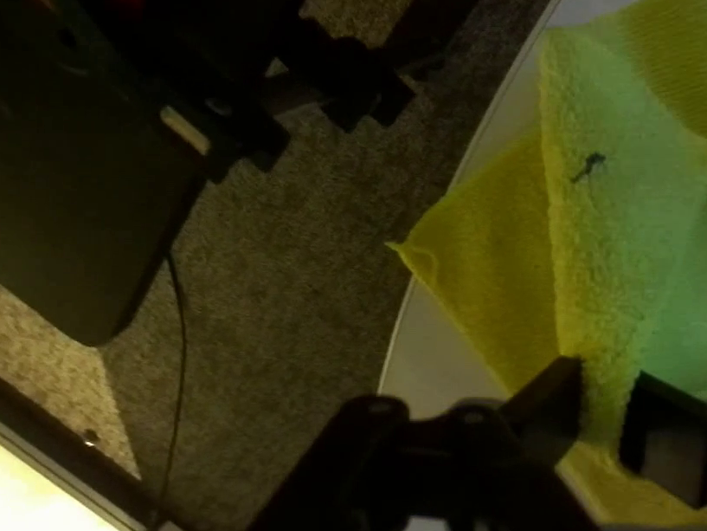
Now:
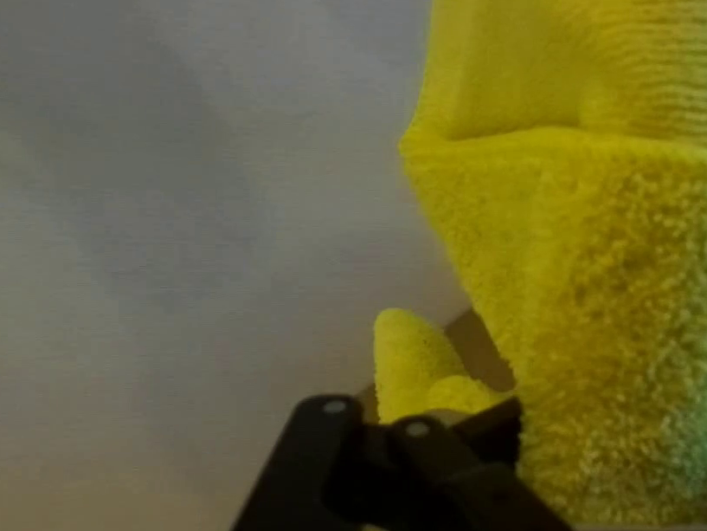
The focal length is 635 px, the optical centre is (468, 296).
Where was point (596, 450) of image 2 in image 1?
moved
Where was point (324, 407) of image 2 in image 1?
on the gripper
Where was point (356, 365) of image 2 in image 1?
out of view
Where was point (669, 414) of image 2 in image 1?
moved
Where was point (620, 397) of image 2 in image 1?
moved
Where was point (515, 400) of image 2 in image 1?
on the gripper
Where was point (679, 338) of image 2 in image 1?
moved
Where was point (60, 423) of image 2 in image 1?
out of view
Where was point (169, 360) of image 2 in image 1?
out of view
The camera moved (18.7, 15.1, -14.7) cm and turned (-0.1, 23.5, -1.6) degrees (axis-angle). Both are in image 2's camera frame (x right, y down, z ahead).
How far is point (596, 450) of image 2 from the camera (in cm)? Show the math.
Match in image 1: it moved, so can't triangulate
Estimated depth: about 12.3 cm
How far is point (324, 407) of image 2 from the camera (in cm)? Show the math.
Match in image 1: it moves with the camera, so can't triangulate
Estimated depth: about 12.9 cm
